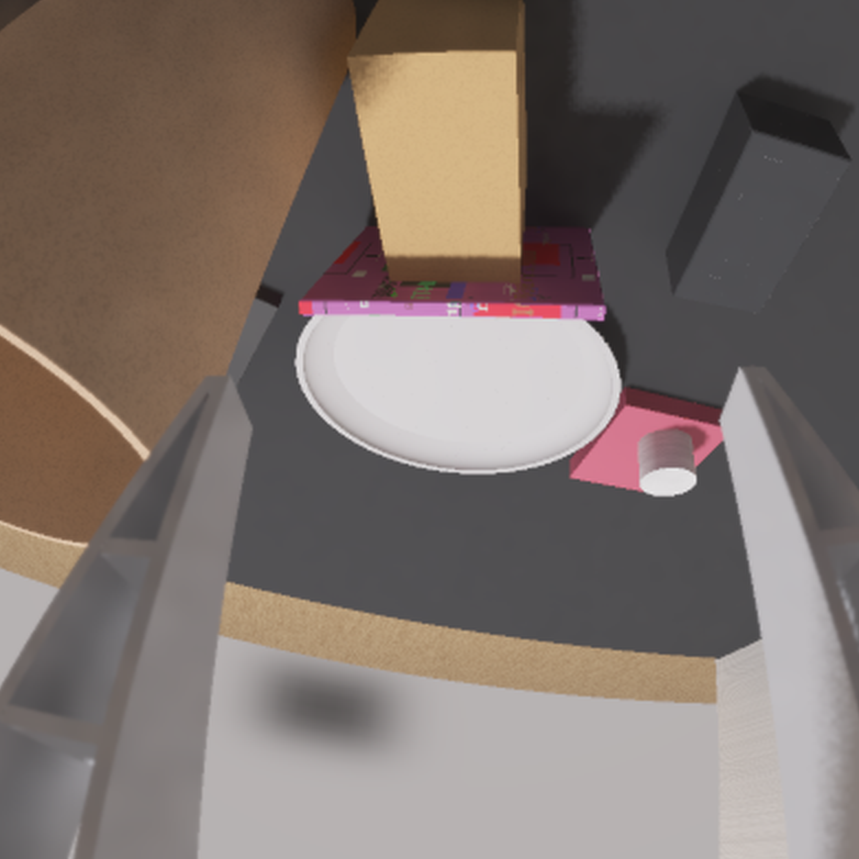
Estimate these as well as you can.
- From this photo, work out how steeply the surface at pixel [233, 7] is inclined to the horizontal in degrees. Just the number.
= 89
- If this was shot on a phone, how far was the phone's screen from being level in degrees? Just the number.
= 57
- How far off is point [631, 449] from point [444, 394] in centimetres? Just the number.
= 13.2
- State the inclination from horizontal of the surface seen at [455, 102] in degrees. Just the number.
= 0
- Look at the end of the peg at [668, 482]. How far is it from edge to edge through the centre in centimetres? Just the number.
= 3.7
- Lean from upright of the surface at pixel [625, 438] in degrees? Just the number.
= 89
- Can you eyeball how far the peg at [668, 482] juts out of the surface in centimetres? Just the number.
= 3.0
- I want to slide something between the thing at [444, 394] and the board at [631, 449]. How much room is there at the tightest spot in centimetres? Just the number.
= 0.6
